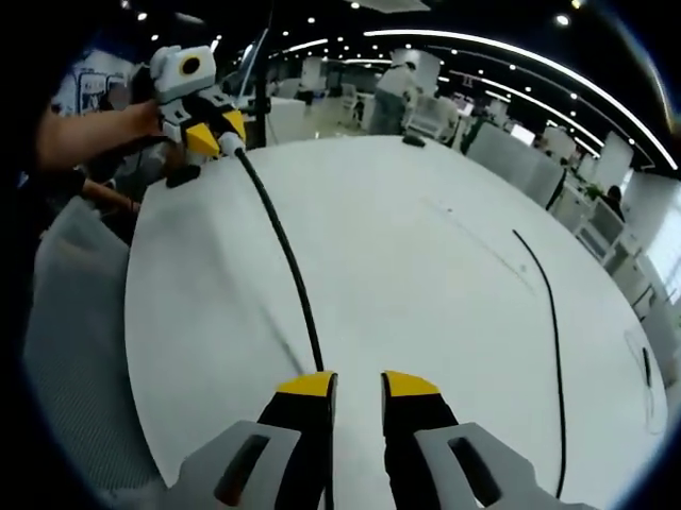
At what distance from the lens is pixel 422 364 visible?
21.1cm

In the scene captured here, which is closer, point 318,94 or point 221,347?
point 221,347

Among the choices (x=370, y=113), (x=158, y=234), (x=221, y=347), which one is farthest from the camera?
(x=370, y=113)

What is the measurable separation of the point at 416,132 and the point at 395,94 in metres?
0.808

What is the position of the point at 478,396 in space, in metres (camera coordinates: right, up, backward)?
(0.140, -0.145, -0.184)

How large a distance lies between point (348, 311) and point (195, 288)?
195mm

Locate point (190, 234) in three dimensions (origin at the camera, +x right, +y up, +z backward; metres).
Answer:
(-0.258, 0.048, -0.300)

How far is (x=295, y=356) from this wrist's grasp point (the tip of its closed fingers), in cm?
10.0

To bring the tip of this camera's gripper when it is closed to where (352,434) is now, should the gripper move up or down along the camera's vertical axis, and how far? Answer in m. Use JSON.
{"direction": "down", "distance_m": 0.088}

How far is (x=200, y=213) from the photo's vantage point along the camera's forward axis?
34.1cm

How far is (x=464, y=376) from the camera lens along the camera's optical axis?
202 millimetres

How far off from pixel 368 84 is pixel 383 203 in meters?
5.776

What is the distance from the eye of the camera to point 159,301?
8.24 inches

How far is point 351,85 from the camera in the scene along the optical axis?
13.560ft

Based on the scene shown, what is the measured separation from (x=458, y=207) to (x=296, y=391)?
508 mm

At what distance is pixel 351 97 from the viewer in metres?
4.249

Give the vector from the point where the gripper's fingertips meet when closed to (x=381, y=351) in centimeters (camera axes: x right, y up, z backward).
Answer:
(2.9, -2.8, -9.3)

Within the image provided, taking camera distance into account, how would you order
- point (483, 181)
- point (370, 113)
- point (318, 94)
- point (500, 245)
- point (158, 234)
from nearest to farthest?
point (158, 234), point (500, 245), point (483, 181), point (370, 113), point (318, 94)

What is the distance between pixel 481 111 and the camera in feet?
9.933

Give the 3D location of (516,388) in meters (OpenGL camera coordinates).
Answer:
(0.205, -0.154, -0.188)

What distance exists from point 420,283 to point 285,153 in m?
0.524

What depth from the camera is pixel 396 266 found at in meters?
0.308

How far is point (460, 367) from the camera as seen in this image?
0.211m

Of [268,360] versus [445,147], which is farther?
[445,147]

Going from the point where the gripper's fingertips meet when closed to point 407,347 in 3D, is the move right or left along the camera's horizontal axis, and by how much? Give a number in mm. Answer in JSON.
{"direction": "right", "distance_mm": 57}

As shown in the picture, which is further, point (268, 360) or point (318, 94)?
point (318, 94)

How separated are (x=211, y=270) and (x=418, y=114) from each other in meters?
3.640
